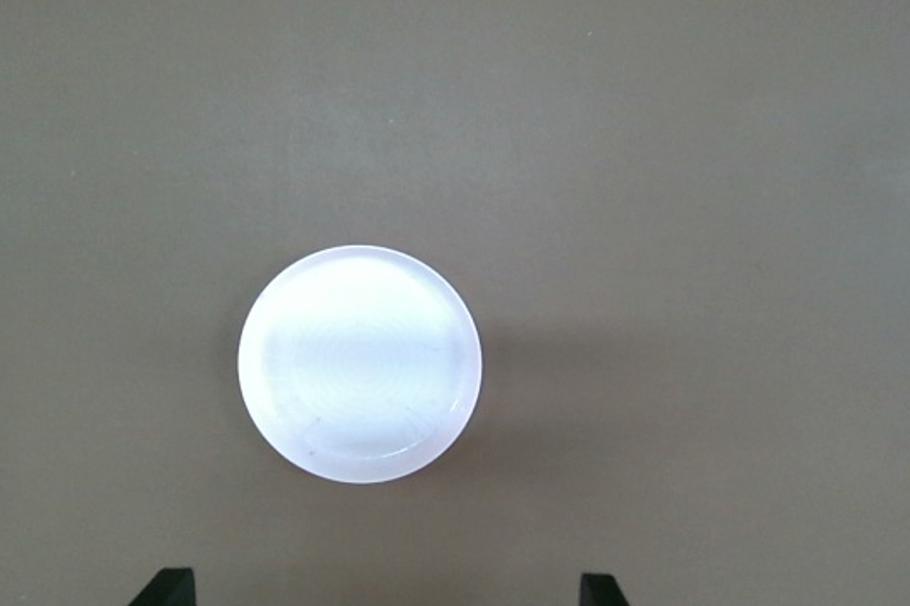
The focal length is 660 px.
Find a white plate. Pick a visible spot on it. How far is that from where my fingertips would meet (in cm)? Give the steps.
Where the fingertips would meet: pixel (393, 588), depth ≈ 16.4 cm
White plate: pixel (361, 366), depth ≈ 51.1 cm
Ahead = object depth - fingertip depth = 51.1 - 16.4 = 34.7 cm
Right of the fingertips ≈ -4.7 cm
Down from the fingertips ≈ -4.7 cm
Straight-line distance = √(ahead² + right² + down²) = √(34.7² + (-4.7)² + (-4.7)²) = 35.3 cm
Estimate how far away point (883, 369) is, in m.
0.529
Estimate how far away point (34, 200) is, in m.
0.486
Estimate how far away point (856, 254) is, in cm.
51.2
